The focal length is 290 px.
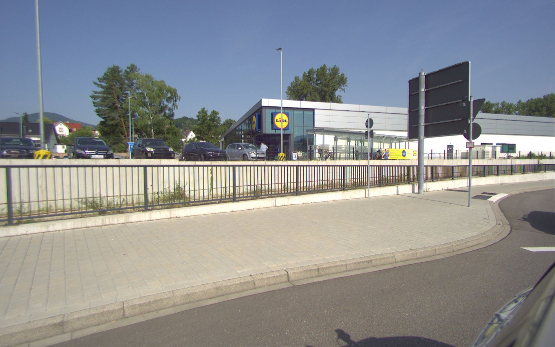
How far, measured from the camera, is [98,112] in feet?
224

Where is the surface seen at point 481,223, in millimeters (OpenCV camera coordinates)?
(5225, 1280, 7209)

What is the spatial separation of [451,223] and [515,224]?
6.51 ft

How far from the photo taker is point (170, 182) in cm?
1585

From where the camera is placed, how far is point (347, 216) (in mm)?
7742

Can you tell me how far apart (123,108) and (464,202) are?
78039mm

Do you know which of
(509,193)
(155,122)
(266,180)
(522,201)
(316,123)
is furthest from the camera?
(155,122)

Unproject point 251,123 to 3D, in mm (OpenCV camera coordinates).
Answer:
(-2994, -5959, 38076)

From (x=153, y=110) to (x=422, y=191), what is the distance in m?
69.9

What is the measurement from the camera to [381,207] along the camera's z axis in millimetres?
9257

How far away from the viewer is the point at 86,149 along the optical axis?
1409cm

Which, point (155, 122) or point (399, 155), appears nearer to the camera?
point (399, 155)

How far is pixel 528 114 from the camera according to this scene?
46.3 meters

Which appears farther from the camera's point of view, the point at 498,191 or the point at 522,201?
the point at 498,191

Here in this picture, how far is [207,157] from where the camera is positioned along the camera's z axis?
17.3 meters

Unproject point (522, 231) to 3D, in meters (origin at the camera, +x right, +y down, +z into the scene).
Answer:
(5.93, 1.41, 6.85)

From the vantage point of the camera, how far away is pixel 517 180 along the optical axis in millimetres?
22297

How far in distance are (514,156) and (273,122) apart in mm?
34760

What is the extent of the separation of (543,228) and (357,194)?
18.2 feet

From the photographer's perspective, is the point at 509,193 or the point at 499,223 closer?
the point at 499,223

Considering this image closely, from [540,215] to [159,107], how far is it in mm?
79520

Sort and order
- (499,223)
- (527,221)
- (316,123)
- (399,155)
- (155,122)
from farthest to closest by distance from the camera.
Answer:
(155,122)
(316,123)
(399,155)
(527,221)
(499,223)

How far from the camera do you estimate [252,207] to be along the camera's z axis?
28.2 ft
